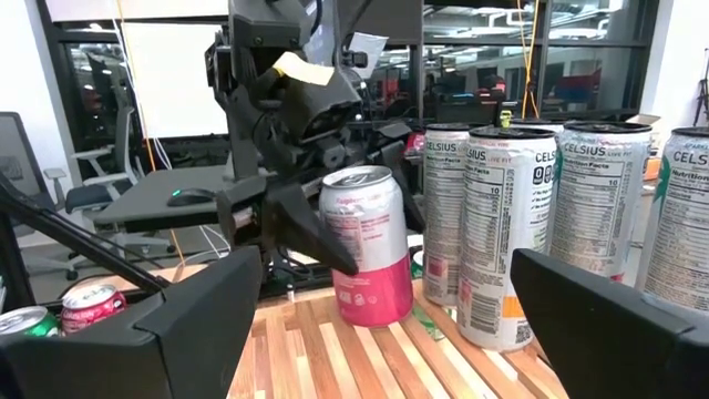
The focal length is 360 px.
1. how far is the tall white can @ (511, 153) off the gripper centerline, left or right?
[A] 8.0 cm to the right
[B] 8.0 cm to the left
[A] 8.0 cm to the right
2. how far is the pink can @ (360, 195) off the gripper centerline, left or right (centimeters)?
1.1 cm to the left
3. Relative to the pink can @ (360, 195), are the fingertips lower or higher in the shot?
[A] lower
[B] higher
[A] lower
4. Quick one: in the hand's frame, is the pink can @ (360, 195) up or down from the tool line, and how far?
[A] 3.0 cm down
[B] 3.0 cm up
[A] 3.0 cm down
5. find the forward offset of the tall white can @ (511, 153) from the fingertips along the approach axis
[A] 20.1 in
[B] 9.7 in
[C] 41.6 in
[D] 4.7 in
[D] 4.7 in
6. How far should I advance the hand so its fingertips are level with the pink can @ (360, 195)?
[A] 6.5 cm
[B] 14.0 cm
[B] 14.0 cm
